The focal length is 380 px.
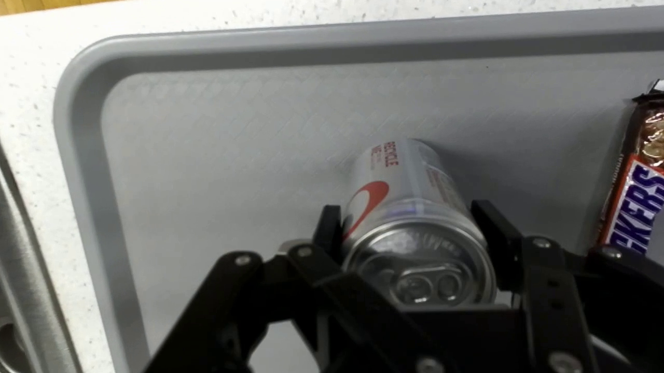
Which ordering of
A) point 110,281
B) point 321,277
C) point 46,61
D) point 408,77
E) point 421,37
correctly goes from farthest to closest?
point 110,281
point 46,61
point 408,77
point 421,37
point 321,277

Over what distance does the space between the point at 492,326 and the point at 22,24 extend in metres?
0.302

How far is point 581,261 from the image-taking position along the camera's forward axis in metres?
0.122

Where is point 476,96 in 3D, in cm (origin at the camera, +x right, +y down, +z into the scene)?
(8.0, -4.8, 21.4)

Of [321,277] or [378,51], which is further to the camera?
[378,51]

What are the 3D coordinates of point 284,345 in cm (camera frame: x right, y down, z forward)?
(-3.7, 12.0, 27.8)

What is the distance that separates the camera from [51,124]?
0.821 feet

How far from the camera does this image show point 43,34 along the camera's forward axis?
0.234 m

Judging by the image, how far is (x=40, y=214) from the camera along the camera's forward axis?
0.271 m

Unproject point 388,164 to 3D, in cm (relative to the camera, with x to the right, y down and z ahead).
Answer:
(2.5, -0.8, 17.7)

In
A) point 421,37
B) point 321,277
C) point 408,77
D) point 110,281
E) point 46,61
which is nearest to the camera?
point 321,277

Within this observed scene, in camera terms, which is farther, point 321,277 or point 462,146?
point 462,146

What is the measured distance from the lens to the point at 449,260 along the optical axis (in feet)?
0.429

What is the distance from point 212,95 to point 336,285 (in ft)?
0.572

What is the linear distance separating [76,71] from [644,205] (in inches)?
12.56

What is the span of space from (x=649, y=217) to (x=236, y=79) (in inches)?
9.32

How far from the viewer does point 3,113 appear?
0.252 m

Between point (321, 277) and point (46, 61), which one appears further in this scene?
point (46, 61)

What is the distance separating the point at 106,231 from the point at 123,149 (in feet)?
0.188

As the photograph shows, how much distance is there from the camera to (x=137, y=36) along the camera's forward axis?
0.213m

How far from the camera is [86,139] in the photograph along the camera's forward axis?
0.238 meters

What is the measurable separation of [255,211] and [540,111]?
18.1 centimetres

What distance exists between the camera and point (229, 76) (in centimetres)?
22.5
